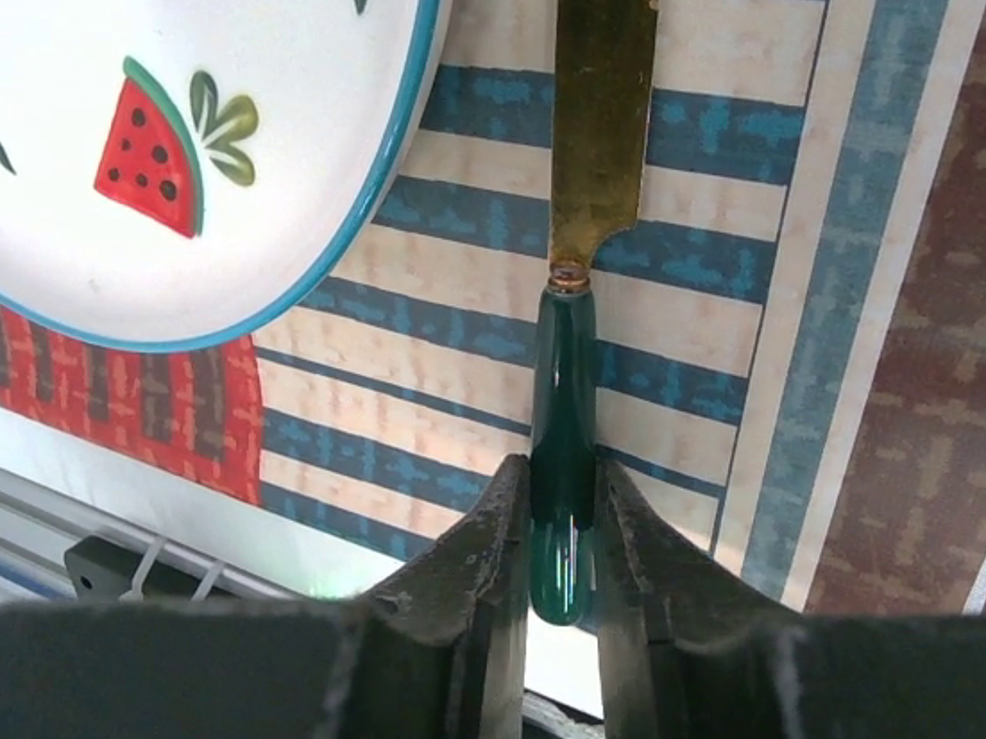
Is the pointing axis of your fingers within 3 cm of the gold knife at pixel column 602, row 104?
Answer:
no
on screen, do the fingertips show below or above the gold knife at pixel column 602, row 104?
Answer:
below
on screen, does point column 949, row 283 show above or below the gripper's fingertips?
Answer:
above
